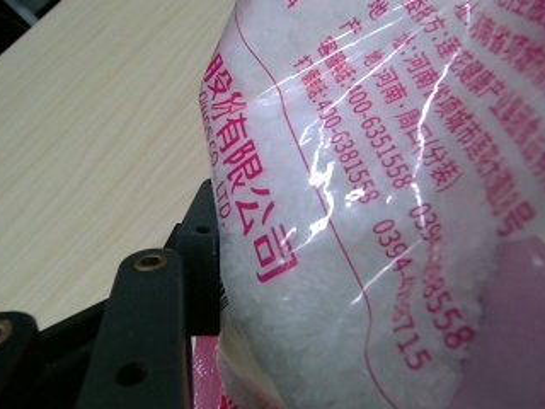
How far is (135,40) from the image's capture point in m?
0.316

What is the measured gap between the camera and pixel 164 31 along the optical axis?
30.6cm

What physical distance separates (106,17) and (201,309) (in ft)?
1.215

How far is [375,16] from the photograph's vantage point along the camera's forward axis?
3.08 inches

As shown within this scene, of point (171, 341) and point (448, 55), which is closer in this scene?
point (171, 341)

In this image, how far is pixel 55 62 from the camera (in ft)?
1.140

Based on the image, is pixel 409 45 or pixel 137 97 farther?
pixel 137 97

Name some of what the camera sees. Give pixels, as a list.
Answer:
- bag [365,171]

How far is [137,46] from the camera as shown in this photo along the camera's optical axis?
31.0 cm

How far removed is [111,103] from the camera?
0.940 ft

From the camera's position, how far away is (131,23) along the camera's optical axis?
0.332 meters

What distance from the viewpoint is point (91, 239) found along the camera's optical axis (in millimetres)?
229

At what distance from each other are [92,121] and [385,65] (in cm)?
26.5

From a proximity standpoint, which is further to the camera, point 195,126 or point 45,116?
point 45,116

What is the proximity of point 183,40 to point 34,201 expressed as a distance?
6.40 inches

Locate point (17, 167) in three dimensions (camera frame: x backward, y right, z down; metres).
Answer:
(-0.291, -0.198, -0.028)

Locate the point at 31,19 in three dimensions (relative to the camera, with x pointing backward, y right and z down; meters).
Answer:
(-1.278, -0.823, -0.632)

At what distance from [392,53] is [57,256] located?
9.15 inches
